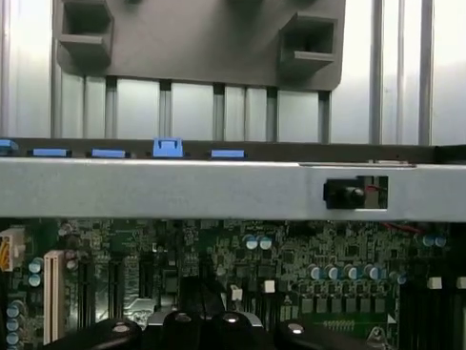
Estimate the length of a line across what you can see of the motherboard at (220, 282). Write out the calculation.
Physical size ≈ 27.7 cm
Edges: (8, 289), (409, 277)
Apparent size = √((409 - 8)² + (289 - 277)²) = 401 px
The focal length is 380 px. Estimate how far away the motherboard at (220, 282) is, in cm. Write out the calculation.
Distance = focal length × physical size / apparent size = 380 × 27.7 / 401 = 26.2 cm
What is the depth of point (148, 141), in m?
0.261
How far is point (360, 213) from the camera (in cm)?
11.2
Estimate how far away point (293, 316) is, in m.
0.262
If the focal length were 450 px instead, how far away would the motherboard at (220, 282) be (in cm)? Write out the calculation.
Distance = focal length × physical size / apparent size = 450 × 27.7 / 401 = 31.1 cm
